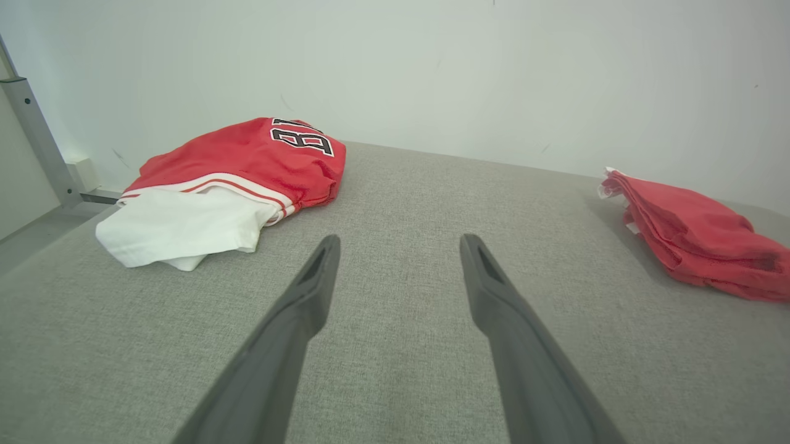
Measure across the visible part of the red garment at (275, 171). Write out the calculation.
Real size ≈ 19.0 cm
Edges: (162, 154), (340, 181)
Apparent size = √((340 − 162)² + (181 − 154)²) = 180 px
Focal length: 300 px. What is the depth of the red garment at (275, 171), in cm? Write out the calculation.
Distance = focal length × real size / apparent size = 300 × 19.0 / 180 = 31.7 cm
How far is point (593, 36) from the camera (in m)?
0.54
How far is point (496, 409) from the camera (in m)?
0.18
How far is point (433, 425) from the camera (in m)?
0.17
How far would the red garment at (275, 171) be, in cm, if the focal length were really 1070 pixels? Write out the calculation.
Distance = focal length × real size / apparent size = 1070 × 19.0 / 180 = 112.9 cm
